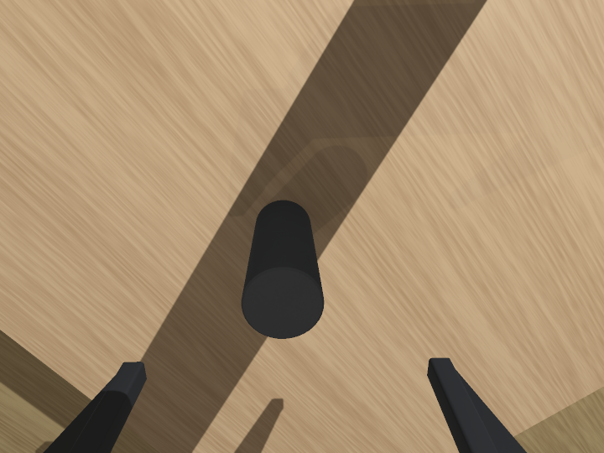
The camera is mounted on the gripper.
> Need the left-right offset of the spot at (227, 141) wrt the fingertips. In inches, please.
1.2 inches left, more or less.
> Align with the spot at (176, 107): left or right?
For the spot at (176, 107), it's left.
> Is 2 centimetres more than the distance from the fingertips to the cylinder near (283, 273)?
No.
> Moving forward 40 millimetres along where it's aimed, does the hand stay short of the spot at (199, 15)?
Yes.
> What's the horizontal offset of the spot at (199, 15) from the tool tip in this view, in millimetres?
That's 40 millimetres left.
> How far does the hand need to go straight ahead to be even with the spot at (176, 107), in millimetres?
Still 91 millimetres.
